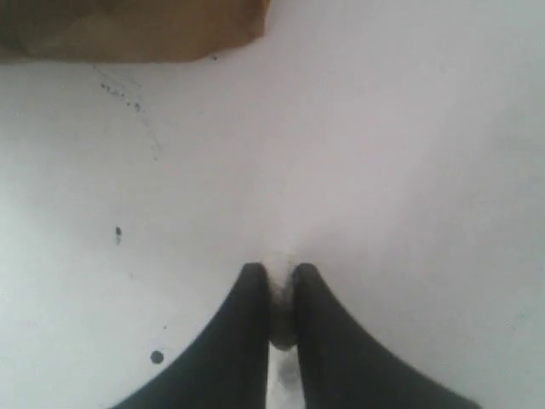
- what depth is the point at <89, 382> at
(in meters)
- 0.140 m
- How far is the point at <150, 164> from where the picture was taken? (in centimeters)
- 14.5 cm
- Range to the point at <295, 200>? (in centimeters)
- 14.8 cm
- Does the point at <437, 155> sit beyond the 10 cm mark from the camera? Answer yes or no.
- Yes
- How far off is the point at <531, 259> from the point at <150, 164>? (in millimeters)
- 139 mm
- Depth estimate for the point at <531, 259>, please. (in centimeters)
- 15.1 cm
